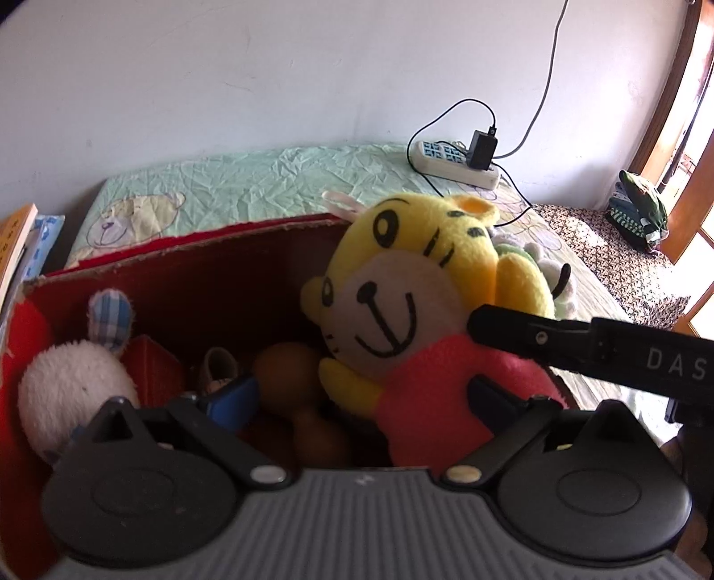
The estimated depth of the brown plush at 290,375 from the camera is 21.1 centimeters.
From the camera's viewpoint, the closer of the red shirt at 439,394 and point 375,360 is the red shirt at 439,394.
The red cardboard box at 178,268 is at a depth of 17.4 centimeters.
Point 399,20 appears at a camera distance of 43.4 centimeters.
